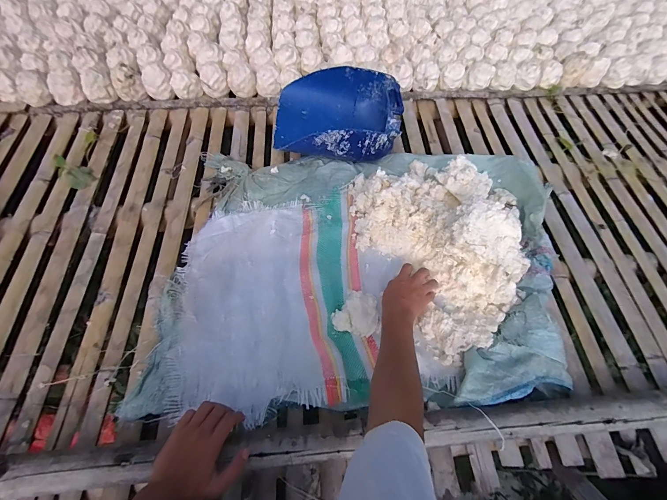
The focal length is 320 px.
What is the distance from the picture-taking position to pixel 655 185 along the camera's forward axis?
0.896 meters

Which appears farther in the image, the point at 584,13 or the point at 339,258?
the point at 584,13

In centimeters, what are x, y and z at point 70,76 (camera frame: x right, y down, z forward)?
(-75.4, -50.0, 91.0)

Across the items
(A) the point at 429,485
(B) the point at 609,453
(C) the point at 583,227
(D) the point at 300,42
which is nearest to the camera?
(A) the point at 429,485

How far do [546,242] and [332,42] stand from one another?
34.59 inches

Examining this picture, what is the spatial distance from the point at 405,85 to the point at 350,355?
0.861 meters

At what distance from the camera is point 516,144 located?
3.256ft

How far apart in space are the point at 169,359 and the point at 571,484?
73.4 cm

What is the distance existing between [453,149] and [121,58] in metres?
1.033

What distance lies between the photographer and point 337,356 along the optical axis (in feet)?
2.009

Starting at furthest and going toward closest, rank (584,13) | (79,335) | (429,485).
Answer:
(584,13) > (79,335) > (429,485)

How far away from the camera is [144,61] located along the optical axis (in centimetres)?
93.9

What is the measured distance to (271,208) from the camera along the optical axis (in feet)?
2.583

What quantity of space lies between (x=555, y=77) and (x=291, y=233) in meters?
1.032

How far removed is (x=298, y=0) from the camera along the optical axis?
3.721ft

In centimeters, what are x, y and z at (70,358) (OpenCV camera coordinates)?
(-51.3, 21.3, 61.9)

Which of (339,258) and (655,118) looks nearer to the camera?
(339,258)

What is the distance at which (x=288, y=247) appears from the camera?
2.471 ft

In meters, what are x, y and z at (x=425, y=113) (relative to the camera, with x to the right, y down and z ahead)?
(0.301, -0.446, 1.032)

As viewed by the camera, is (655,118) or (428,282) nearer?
(428,282)

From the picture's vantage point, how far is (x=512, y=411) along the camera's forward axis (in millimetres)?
550

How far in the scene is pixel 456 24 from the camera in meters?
1.126

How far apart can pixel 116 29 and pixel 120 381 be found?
1.066m
